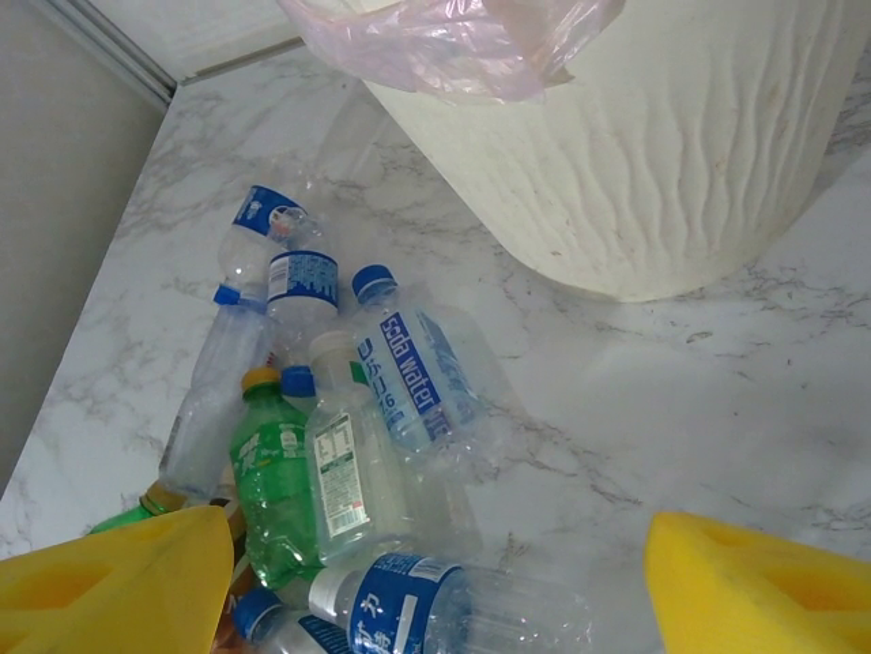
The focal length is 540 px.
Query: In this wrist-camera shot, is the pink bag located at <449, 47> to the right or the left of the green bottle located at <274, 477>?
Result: right
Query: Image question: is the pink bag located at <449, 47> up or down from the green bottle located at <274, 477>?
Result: up
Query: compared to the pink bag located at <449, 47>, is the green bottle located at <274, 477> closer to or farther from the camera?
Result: farther
